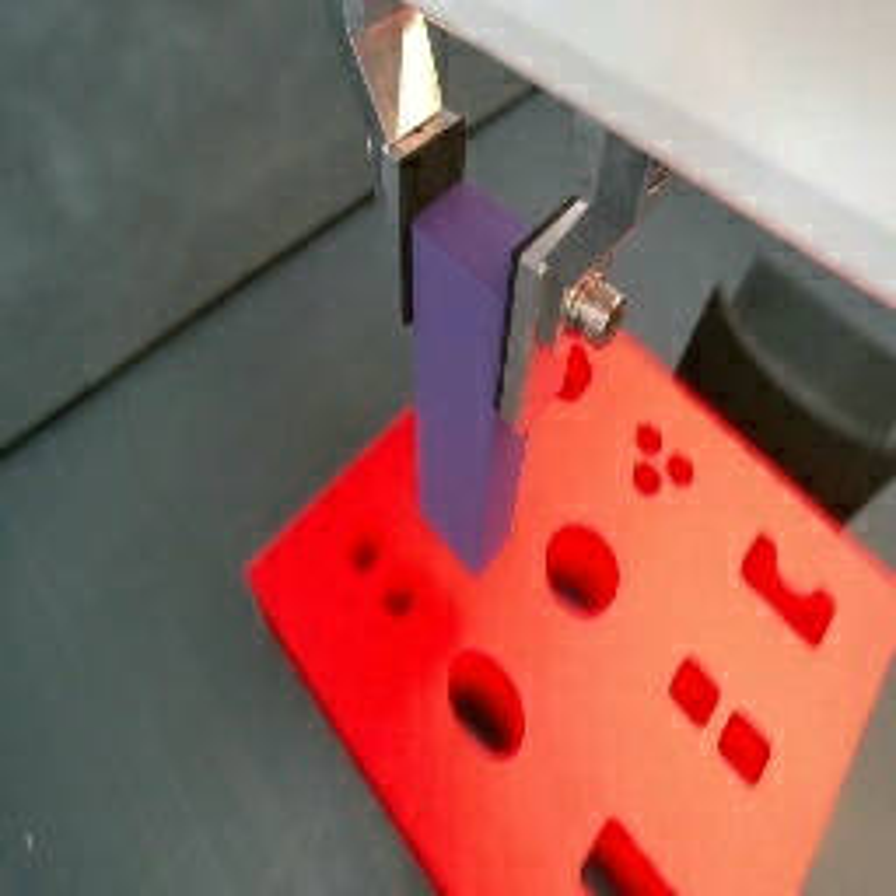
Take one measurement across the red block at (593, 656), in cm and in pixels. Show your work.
Actual size ≈ 23.0 cm
Edges: (411, 839), (775, 475)
Size in the image = √((775 - 411)² + (839 - 475)²) = 515 px
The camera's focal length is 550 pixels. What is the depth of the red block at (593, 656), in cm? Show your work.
Depth = focal length · actual size / size in the image = 550 · 23.0 / 515 = 24.6 cm
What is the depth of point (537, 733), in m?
0.23
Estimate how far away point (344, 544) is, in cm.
26.2
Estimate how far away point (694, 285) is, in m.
0.42
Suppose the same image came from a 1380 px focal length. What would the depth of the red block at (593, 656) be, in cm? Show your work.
Depth = focal length · actual size / size in the image = 1380 · 23.0 / 515 = 61.6 cm
